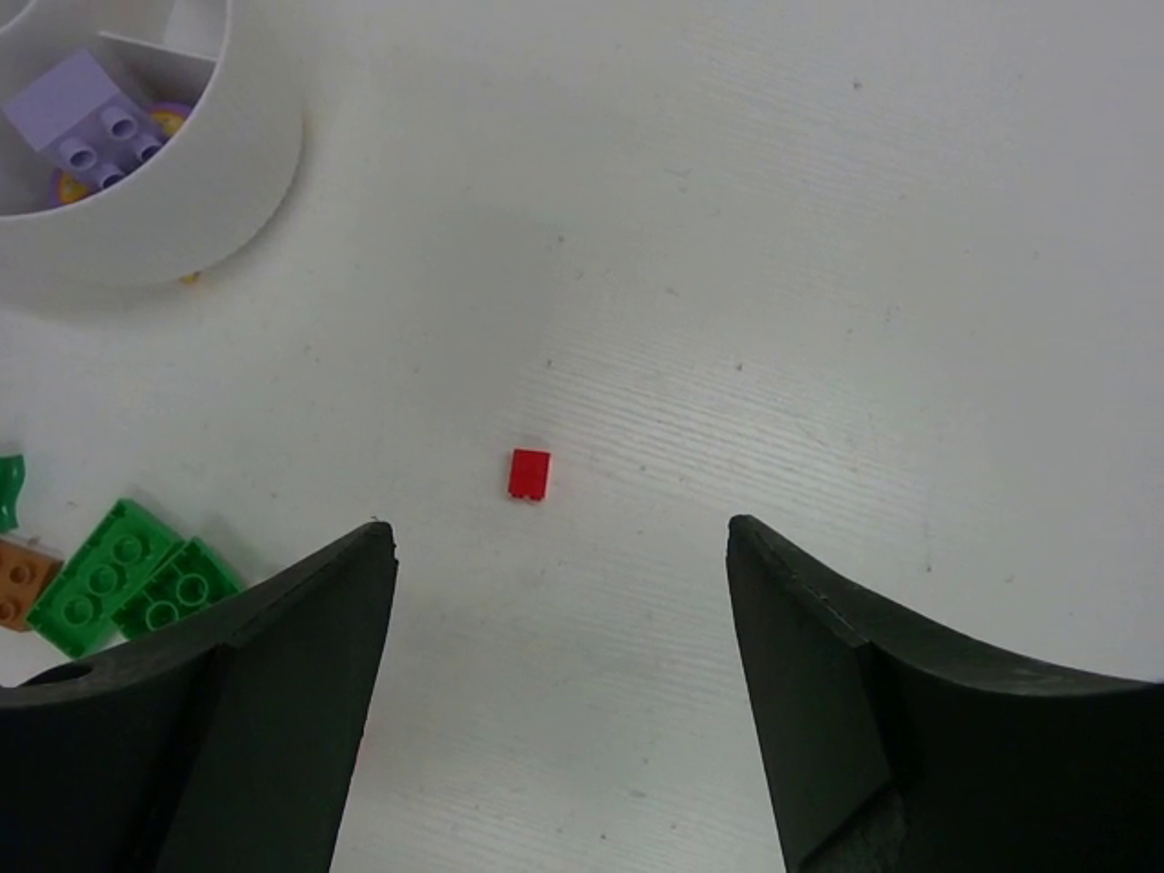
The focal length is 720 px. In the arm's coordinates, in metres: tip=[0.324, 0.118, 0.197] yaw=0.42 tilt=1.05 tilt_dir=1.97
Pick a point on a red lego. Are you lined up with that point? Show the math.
Red lego: pixel (531, 464)
Going straight down, the gripper lands at: (566, 552)
Offset right in the picture ≈ -0.015 m
Offset up in the picture ≈ 0.037 m
Picture right, in the arm's axes = (cos(yaw), sin(yaw)) = (cos(0.42), sin(0.42)) = (0.913, 0.408)
Picture up, in the arm's axes = (-sin(yaw), cos(yaw)) = (-0.408, 0.913)
Move = offset right × picture right + offset up × picture up = -0.015 × (0.913, 0.408) + 0.037 × (-0.408, 0.913) = (-0.029, 0.028) m
Goal = tip + move = (0.324, 0.118) + (-0.029, 0.028) = (0.295, 0.146) m
Distance to move = √((-0.029)² + 0.028²) = 0.040 m
Lined up (within 0.02 m)? 0.040 ≥ 0.02, so no
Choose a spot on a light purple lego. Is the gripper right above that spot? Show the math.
Light purple lego: pixel (75, 117)
Going straight down, the gripper lands at: (566, 552)
Offset right in the picture ≈ -0.149 m
Offset up in the picture ≈ 0.130 m
Picture right, in the arm's axes = (cos(yaw), sin(yaw)) = (cos(0.42), sin(0.42)) = (0.913, 0.408)
Picture up, in the arm's axes = (-sin(yaw), cos(yaw)) = (-0.408, 0.913)
Move = offset right × picture right + offset up × picture up = -0.149 × (0.913, 0.408) + 0.130 × (-0.408, 0.913) = (-0.189, 0.058) m
Goal = tip + move = (0.324, 0.118) + (-0.189, 0.058) = (0.135, 0.176) m
Distance to move = √((-0.189)² + 0.058²) = 0.198 m
Lined up (within 0.02 m)? 0.198 ≥ 0.02, so no
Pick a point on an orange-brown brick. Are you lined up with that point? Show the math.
Orange-brown brick: pixel (26, 571)
Going straight down, the gripper lands at: (566, 552)
Offset right in the picture ≈ -0.228 m
Offset up in the picture ≈ -0.006 m
Picture right, in the arm's axes = (cos(yaw), sin(yaw)) = (cos(0.42), sin(0.42)) = (0.913, 0.408)
Picture up, in the arm's axes = (-sin(yaw), cos(yaw)) = (-0.408, 0.913)
Move = offset right × picture right + offset up × picture up = -0.228 × (0.913, 0.408) + (-0.006) × (-0.408, 0.913) = (-0.206, -0.099) m
Goal = tip + move = (0.324, 0.118) + (-0.206, -0.099) = (0.118, 0.019) m
Distance to move = √((-0.206)² + (-0.099)²) = 0.229 m
Lined up (within 0.02 m)? 0.229 ≥ 0.02, so no
